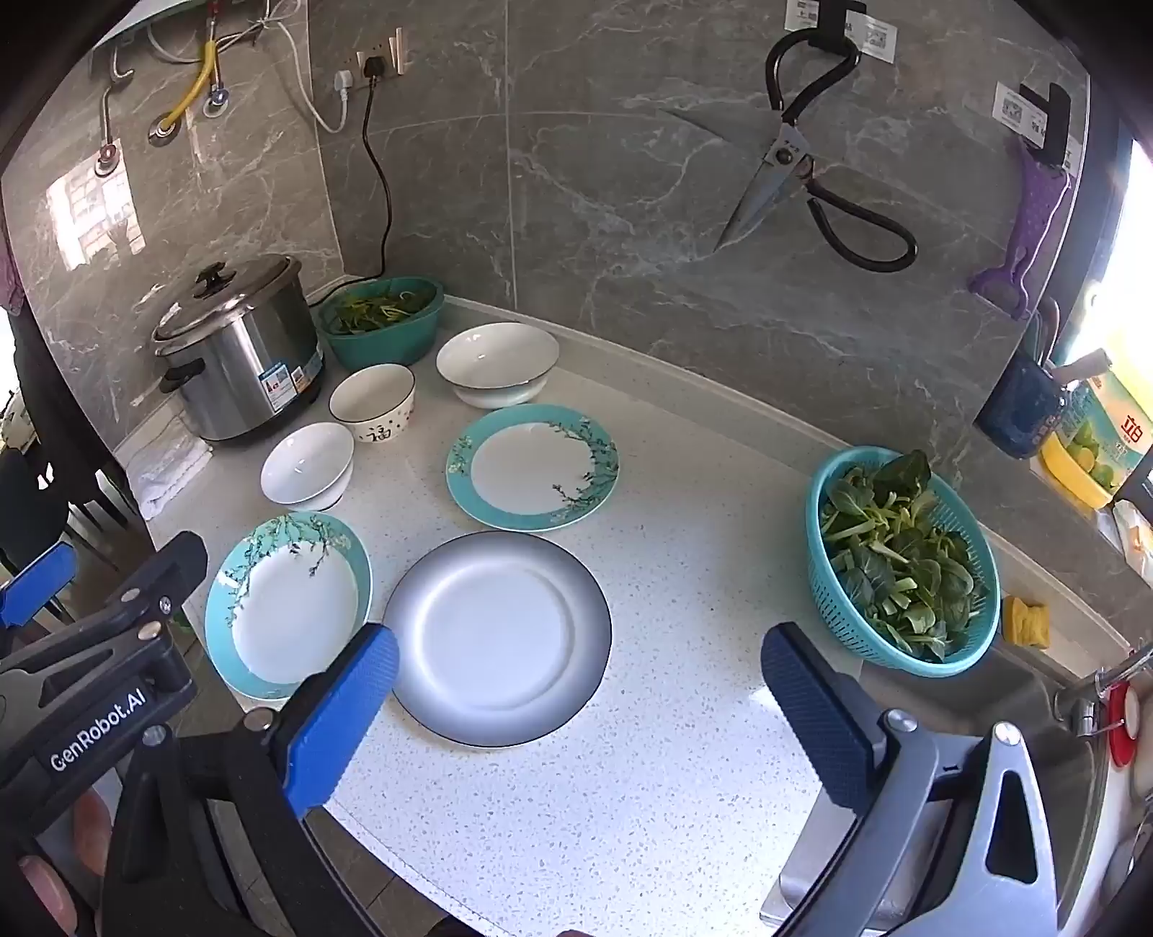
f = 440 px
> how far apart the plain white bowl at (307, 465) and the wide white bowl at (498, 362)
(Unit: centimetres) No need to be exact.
about 27cm
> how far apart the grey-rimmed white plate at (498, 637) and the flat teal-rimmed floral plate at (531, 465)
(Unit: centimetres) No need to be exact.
about 18cm
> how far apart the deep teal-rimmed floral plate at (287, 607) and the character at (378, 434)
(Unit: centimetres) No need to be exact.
about 21cm
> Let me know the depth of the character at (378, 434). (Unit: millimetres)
about 453mm
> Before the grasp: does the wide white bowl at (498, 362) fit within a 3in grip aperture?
no
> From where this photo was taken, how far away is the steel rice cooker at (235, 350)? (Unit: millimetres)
about 366mm
